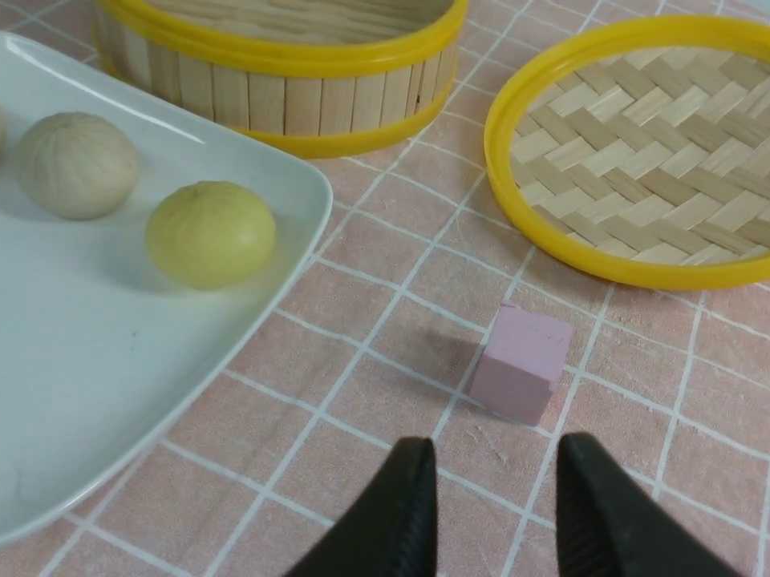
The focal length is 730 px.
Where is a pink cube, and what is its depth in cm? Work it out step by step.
Location: (519, 369)
Endpoints: (502, 415), (540, 314)
Size in pixels = √((540 - 502)² + (415 - 314)²) = 108 px
Actual size ≈ 4.9 cm
Distance = focal length × actual size / size in pixels = 730 × 4.9 / 108 = 33.1 cm
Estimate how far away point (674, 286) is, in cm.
36.8
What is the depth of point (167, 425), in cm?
27.0
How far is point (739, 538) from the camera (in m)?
0.309
